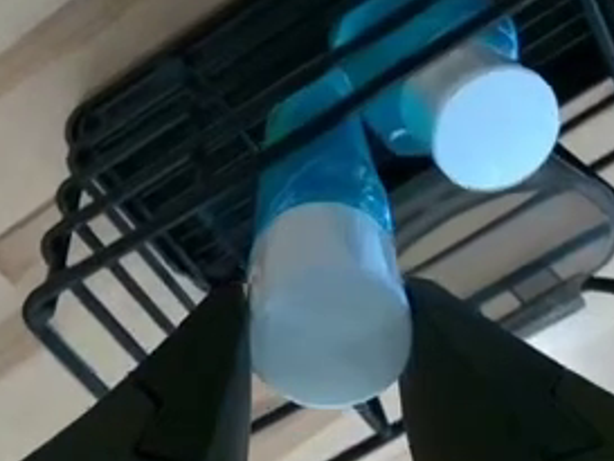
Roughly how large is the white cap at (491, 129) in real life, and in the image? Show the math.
Real span ≈ 2.5 cm
Edges: (432, 141), (557, 116)
Span in pixels = √((557 − 432)² + (141 − 116)²) = 127 px
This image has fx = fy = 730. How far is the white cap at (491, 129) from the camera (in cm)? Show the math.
Depth = focal length × real span / span in pixels = 730 × 2.5 / 127 = 14.4 cm
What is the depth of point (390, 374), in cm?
9.5
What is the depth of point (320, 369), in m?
0.094
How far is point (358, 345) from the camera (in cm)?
9.3
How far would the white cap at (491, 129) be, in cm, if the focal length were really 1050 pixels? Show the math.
Depth = focal length × real span / span in pixels = 1050 × 2.5 / 127 = 20.7 cm
